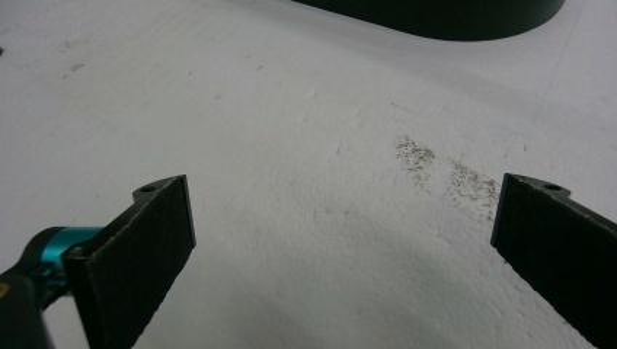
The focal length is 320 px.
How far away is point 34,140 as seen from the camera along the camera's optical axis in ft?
0.57

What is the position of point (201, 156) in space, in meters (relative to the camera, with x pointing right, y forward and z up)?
(-0.053, 0.157, 0.009)

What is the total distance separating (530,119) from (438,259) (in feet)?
0.30

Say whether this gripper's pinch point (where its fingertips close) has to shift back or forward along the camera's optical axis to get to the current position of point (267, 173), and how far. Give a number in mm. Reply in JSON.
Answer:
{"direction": "forward", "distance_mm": 36}

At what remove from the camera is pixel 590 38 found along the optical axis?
18.6 centimetres

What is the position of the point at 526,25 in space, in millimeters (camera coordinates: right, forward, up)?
(131, 188, 90)

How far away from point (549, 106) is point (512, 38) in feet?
0.19

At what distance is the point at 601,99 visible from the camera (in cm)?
15.9

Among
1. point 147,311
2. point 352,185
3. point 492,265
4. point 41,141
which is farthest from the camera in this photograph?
point 41,141

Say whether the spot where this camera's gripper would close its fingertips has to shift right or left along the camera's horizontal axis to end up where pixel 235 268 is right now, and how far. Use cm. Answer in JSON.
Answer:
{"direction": "left", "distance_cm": 3.8}

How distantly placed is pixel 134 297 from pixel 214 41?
19.0 centimetres

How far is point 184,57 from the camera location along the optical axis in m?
0.20

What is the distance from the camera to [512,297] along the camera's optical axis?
0.11 meters

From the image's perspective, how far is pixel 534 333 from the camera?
104mm

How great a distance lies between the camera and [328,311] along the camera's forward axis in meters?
0.11

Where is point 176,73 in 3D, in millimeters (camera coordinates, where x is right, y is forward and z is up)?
(-82, 196, 64)

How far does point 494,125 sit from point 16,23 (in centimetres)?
34.7

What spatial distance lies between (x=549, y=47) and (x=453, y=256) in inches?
5.98

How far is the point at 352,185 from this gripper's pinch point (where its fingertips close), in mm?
32

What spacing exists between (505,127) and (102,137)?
0.687 feet

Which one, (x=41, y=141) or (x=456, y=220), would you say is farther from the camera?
(x=41, y=141)

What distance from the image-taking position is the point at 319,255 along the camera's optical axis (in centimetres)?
12.5

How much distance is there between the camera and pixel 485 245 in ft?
0.40

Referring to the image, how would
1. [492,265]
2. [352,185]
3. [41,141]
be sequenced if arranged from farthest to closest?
1. [41,141]
2. [352,185]
3. [492,265]

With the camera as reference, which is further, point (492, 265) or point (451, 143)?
point (451, 143)

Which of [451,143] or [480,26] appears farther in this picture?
[480,26]

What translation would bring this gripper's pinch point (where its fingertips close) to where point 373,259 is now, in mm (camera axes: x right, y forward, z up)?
(16, 10, -25)
